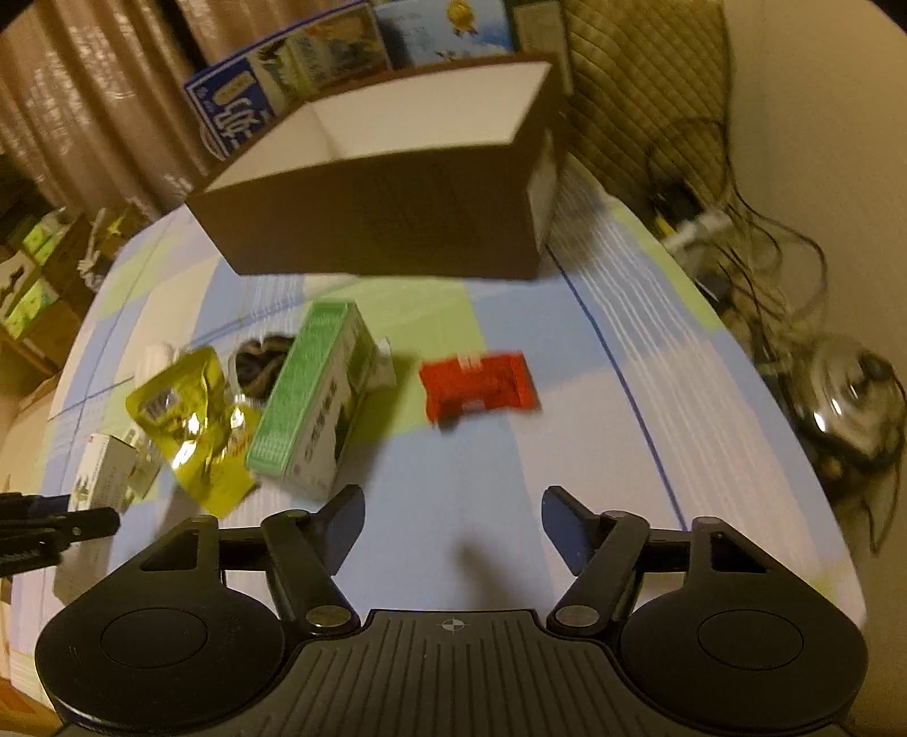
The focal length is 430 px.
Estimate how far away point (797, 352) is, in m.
0.390
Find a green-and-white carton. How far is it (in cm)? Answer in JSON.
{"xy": [297, 446], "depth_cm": 21.4}
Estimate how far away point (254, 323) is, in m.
0.378
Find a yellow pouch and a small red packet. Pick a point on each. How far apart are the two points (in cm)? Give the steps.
Yellow pouch: at (203, 433), depth ≈ 25.5 cm
Small red packet: at (486, 382), depth ≈ 24.9 cm
Offset across the image ≈ 19.4 cm
Depth offset = 25.5 - 24.9 = 0.6 cm
Total distance = √(offset across the image² + depth offset²) = √(19.4² + 0.6²) = 19.4 cm
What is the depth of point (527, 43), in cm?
38.3
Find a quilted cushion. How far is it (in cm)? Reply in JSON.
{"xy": [650, 62], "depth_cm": 52.0}
